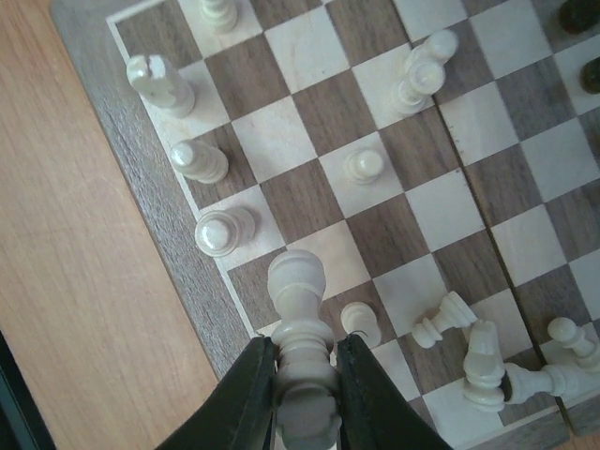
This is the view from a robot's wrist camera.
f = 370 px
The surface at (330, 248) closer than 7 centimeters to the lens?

No

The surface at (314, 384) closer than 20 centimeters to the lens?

Yes

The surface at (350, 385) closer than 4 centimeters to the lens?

No

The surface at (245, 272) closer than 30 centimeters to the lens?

Yes

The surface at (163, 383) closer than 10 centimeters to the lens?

No

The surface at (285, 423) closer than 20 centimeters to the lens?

Yes

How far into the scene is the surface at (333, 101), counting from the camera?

16.6 centimeters

